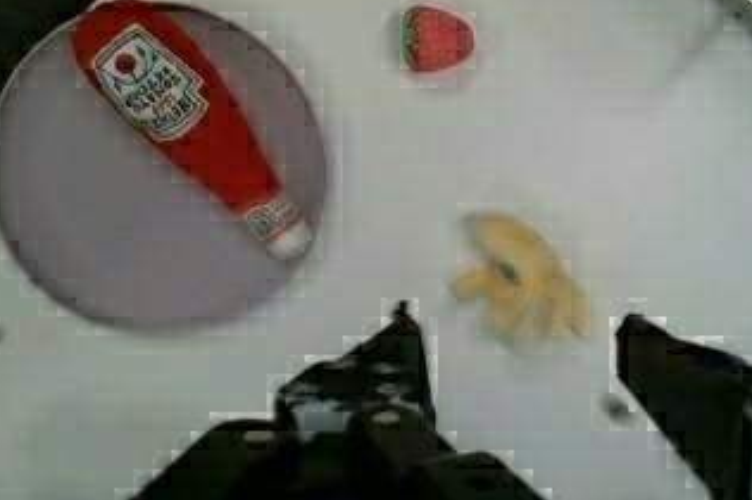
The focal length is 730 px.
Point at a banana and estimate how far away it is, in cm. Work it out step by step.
Position in the image: (524, 282)
Endpoints: (483, 252), (583, 337)
Size in the image = √((583 − 483)² + (337 − 252)²) = 131 px
Real size ≈ 10.5 cm
Distance = focal length × real size / size in the image = 730 × 10.5 / 131 = 58.5 cm
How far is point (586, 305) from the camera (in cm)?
58.0
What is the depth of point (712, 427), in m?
0.144
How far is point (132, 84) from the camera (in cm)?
51.2
